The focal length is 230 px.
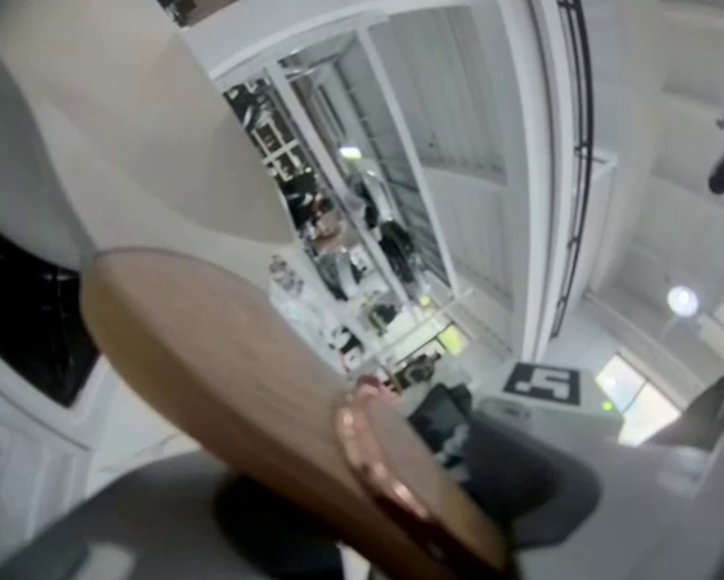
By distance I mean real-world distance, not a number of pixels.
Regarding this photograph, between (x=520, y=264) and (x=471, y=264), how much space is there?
1.605 m

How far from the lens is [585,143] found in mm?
1400

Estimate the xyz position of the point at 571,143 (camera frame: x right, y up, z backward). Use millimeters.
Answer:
(1402, 1084, -1050)

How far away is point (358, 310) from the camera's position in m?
2.021

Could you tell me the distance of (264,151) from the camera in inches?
182.55

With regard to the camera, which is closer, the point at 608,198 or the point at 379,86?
the point at 379,86

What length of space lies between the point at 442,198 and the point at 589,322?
4.244m

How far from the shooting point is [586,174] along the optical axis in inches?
63.50

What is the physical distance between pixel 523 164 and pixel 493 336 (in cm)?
411.8

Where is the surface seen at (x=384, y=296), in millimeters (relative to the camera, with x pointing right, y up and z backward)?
(208, -65, -2187)

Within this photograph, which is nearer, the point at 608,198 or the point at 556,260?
the point at 556,260

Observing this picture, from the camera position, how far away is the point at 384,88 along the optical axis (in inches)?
34.49

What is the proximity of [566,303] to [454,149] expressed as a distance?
319.4 cm

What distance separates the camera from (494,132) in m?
1.517

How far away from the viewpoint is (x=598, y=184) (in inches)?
78.90

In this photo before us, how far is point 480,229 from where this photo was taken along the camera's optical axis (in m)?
2.640

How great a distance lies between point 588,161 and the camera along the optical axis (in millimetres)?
1517

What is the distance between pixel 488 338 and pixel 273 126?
258.02 inches

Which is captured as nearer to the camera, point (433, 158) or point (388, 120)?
point (388, 120)

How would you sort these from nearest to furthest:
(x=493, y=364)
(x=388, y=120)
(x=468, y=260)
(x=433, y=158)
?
(x=388, y=120) → (x=433, y=158) → (x=468, y=260) → (x=493, y=364)

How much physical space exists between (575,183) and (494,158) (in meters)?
1.048

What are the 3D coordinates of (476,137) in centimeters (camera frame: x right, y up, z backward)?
(99.3, 145.1, -175.3)

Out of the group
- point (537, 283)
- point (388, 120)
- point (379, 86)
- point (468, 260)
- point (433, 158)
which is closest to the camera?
point (379, 86)
